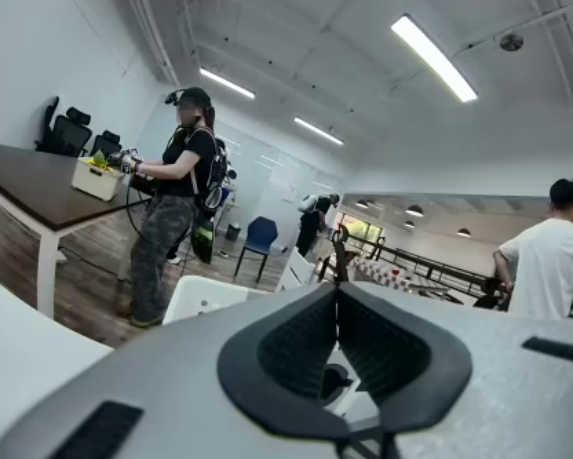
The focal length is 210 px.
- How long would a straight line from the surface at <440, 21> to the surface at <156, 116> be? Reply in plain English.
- About 5.81 m, straight-line.
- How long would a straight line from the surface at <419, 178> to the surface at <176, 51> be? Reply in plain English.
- About 5.83 m, straight-line.
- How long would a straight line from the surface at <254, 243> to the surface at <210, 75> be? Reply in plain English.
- About 3.27 m, straight-line.
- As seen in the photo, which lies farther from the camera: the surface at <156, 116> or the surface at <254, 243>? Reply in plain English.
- It would be the surface at <156, 116>.
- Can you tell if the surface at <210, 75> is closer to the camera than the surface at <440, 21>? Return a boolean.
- False
